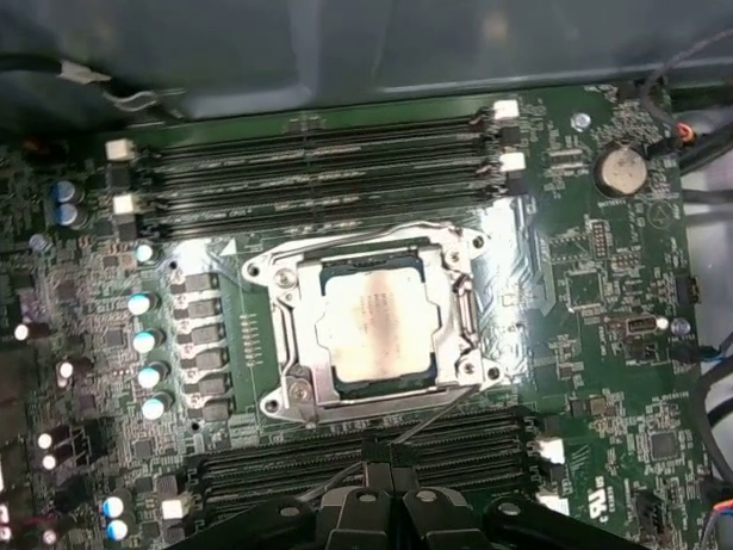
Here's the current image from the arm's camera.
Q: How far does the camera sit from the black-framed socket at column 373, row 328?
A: 192 mm
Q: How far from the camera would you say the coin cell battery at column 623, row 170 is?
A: 205 mm
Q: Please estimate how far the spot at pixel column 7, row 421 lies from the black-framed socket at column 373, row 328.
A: 144 mm
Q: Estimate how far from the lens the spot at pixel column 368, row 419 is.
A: 198 mm
